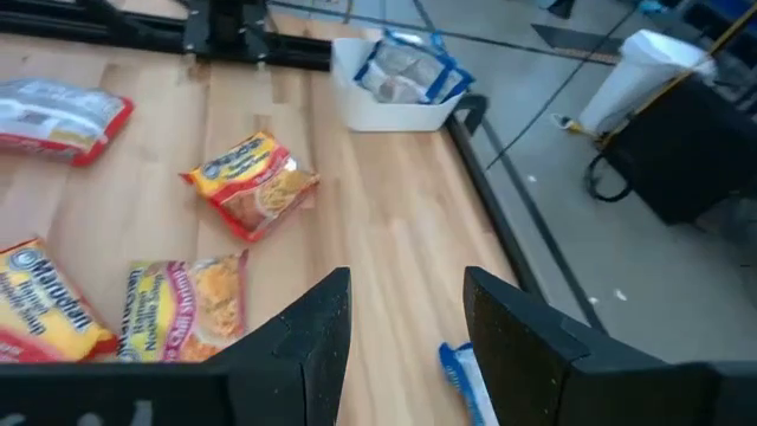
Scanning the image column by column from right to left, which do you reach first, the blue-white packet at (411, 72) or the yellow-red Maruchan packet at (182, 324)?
the blue-white packet
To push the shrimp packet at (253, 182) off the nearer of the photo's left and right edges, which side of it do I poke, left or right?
right
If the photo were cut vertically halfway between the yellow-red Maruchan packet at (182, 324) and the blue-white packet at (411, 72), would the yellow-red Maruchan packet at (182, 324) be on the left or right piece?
left
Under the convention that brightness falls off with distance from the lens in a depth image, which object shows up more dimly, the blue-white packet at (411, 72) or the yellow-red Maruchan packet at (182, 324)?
the blue-white packet
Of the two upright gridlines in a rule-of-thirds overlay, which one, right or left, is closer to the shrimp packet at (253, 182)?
left
